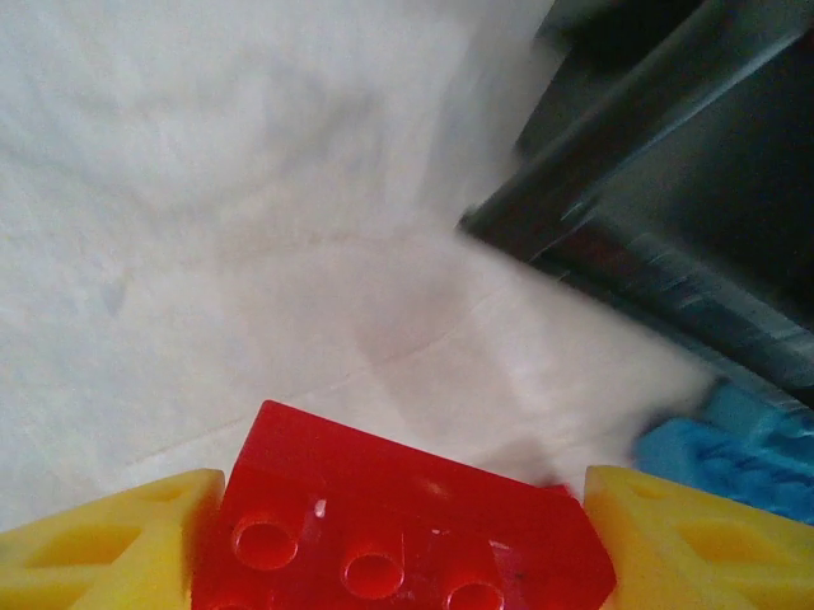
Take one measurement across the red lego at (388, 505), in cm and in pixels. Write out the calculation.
True size ~ 5.6 cm
Opposite edges: (221, 505), (579, 505)
Size in pixels = 579 - 221 = 358 px
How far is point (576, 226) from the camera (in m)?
0.099
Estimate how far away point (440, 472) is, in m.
0.081
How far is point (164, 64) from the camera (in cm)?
11.7
